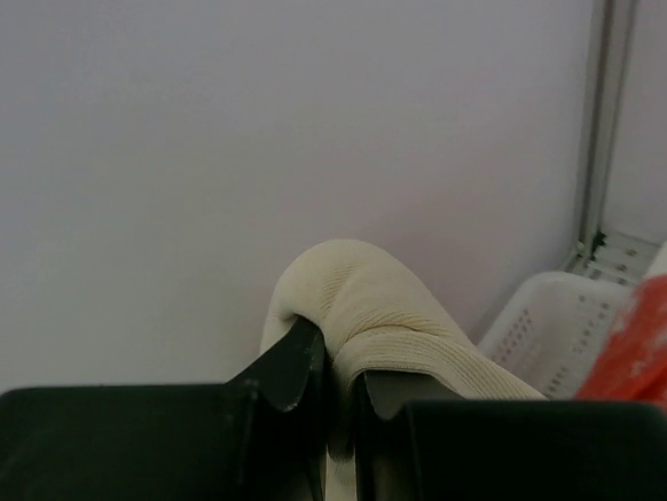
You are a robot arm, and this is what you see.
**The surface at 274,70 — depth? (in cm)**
21.0 centimetres.

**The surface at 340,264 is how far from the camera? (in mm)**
120 millimetres.

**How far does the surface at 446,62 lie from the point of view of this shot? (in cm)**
29.6 centimetres.

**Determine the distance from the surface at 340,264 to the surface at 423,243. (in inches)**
9.7 inches.

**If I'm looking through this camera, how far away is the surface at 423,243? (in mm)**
357 millimetres.

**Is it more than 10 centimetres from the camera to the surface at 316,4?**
Yes.

